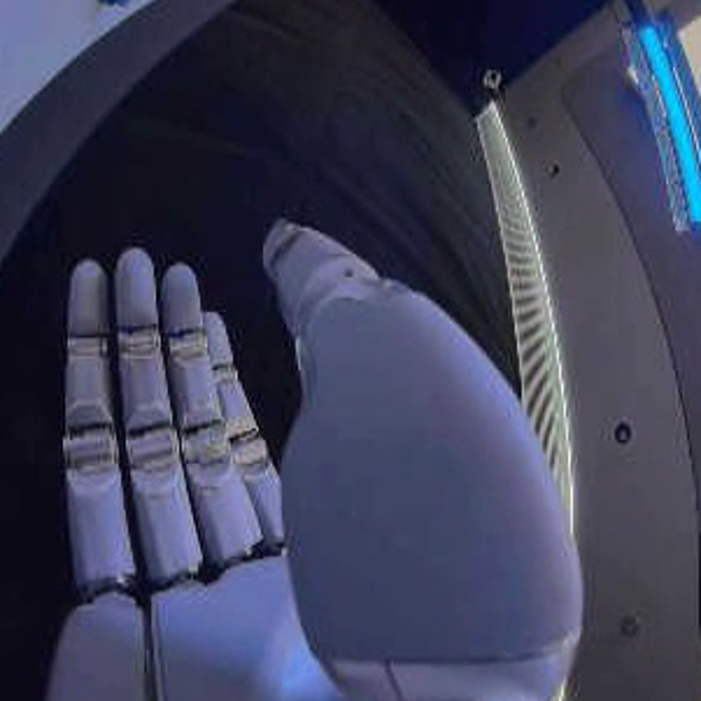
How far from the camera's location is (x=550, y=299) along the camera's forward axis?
162.3 centimetres

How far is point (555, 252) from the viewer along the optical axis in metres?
1.651

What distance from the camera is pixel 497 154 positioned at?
2107 millimetres

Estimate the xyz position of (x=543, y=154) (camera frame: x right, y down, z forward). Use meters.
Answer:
(1.366, -1.086, 1.839)

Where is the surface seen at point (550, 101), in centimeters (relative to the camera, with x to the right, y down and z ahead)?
(152.1, -147.2, 183.5)

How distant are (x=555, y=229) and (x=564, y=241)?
101 millimetres

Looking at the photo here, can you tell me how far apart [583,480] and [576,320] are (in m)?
0.662

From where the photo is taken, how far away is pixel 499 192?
1.928m

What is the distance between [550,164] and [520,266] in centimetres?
72.0

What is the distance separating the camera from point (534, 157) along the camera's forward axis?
6.255 ft

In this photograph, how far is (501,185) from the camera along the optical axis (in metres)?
1.962

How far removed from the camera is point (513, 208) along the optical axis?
74.09 inches

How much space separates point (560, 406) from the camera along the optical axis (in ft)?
4.652

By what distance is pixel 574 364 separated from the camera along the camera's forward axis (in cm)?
142.7

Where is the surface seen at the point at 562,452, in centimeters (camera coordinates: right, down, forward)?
(104.3, 38.0, 132.4)
